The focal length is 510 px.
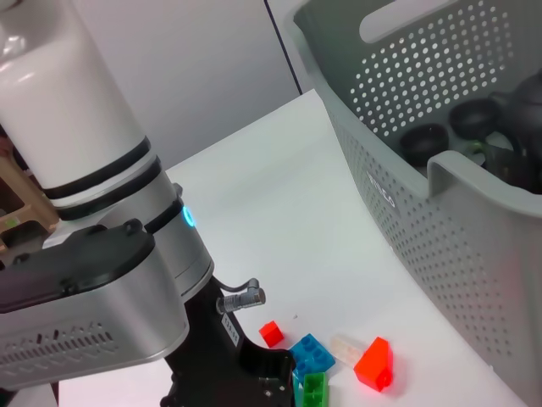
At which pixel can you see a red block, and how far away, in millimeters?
[271,332], 424 millimeters

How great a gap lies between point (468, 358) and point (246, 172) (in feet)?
1.264

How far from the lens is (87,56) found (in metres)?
0.243

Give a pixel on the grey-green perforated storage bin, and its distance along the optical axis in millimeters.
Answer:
[440, 213], 267 millimeters

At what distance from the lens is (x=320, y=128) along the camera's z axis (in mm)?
676

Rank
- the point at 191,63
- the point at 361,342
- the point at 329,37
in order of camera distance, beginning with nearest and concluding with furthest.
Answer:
the point at 361,342, the point at 329,37, the point at 191,63

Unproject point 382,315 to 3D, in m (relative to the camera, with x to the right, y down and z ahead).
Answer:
(0.085, 0.086, 0.412)

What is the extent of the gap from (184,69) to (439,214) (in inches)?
24.80

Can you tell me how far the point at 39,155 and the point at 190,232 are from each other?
0.278ft

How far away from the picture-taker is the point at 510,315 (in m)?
0.263

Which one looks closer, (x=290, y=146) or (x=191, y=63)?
(x=290, y=146)

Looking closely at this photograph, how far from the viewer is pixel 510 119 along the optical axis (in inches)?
19.25

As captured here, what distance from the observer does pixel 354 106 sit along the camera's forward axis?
0.513 metres

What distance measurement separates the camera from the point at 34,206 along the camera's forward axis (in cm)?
249.0

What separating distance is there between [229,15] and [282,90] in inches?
5.93

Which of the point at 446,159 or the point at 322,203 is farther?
the point at 322,203

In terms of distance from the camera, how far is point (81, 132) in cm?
24.0

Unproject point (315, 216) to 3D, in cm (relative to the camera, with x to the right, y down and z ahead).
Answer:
(4.1, 1.0, 54.2)

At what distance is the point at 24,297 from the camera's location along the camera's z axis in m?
0.206
